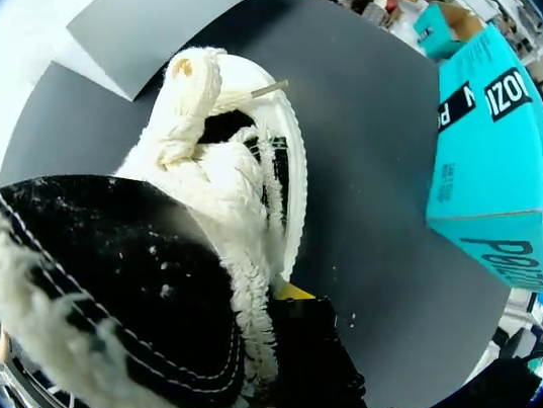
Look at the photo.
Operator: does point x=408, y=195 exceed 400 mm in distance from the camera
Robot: Nope
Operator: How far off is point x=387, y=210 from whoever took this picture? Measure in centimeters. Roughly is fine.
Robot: The depth is 20 cm.
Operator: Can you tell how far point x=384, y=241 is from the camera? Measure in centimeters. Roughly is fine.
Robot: It's 20 cm away.
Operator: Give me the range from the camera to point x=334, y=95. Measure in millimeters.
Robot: I'd say 208 mm.
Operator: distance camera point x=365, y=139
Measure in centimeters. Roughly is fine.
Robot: That's 21 cm.
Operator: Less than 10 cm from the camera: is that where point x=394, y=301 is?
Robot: Nope
